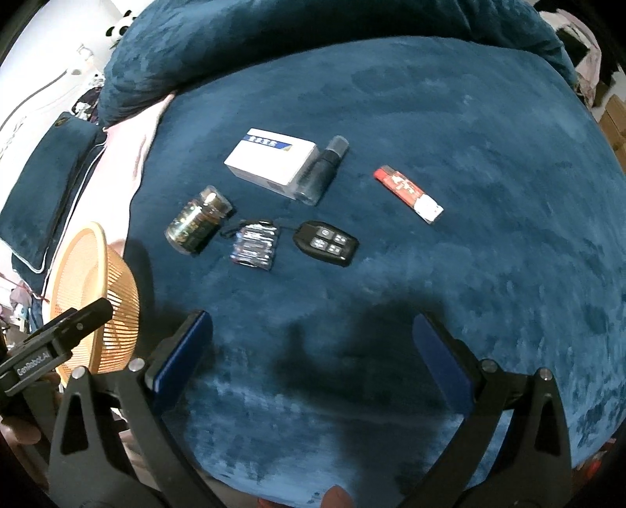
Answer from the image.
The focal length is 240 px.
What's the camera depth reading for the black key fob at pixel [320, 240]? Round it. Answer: 23 centimeters
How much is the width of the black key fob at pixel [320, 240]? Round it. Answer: 4 centimeters
